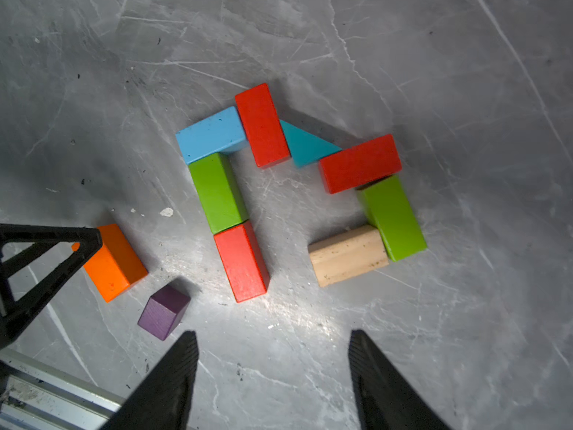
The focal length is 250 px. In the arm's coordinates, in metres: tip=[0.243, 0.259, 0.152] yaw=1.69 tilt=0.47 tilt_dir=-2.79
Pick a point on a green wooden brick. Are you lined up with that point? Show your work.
Green wooden brick: pixel (384, 199)
Spot straight below the gripper: (280, 260)
Offset right in the image ≈ 0.083 m
Offset up in the image ≈ 0.056 m
Image right, in the arm's axes = (cos(yaw), sin(yaw)) = (cos(1.69), sin(1.69)) = (-0.119, 0.993)
Image up, in the arm's axes = (-sin(yaw), cos(yaw)) = (-0.993, -0.119)
Move = offset right × image right + offset up × image up = 0.083 × (-0.119, 0.993) + 0.056 × (-0.993, -0.119) = (-0.065, 0.076) m
Target = tip + move = (0.243, 0.259) + (-0.065, 0.076) = (0.178, 0.335) m
Distance to move = √((-0.065)² + 0.076²) = 0.100 m
Lined up (within 0.02 m)? 0.100 ≥ 0.02, so no
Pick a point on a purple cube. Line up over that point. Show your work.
Purple cube: pixel (163, 312)
Spot straight below the gripper: (280, 260)
Offset right in the image ≈ -0.104 m
Offset up in the image ≈ -0.041 m
Image right, in the arm's axes = (cos(yaw), sin(yaw)) = (cos(1.69), sin(1.69)) = (-0.119, 0.993)
Image up, in the arm's axes = (-sin(yaw), cos(yaw)) = (-0.993, -0.119)
Move = offset right × image right + offset up × image up = -0.104 × (-0.119, 0.993) + (-0.041) × (-0.993, -0.119) = (0.053, -0.098) m
Target = tip + move = (0.243, 0.259) + (0.053, -0.098) = (0.296, 0.161) m
Distance to move = √(0.053² + (-0.098)²) = 0.111 m
Lined up to begin with (within 0.02 m)? 0.111 ≥ 0.02, so no
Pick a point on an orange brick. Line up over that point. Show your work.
Orange brick: pixel (114, 268)
Spot straight below the gripper: (280, 260)
Offset right in the image ≈ -0.151 m
Offset up in the image ≈ -0.004 m
Image right, in the arm's axes = (cos(yaw), sin(yaw)) = (cos(1.69), sin(1.69)) = (-0.119, 0.993)
Image up, in the arm's axes = (-sin(yaw), cos(yaw)) = (-0.993, -0.119)
Move = offset right × image right + offset up × image up = -0.151 × (-0.119, 0.993) + (-0.004) × (-0.993, -0.119) = (0.022, -0.149) m
Target = tip + move = (0.243, 0.259) + (0.022, -0.149) = (0.265, 0.110) m
Distance to move = √(0.022² + (-0.149)²) = 0.151 m
Lined up to begin with (within 0.02 m)? 0.151 ≥ 0.02, so no
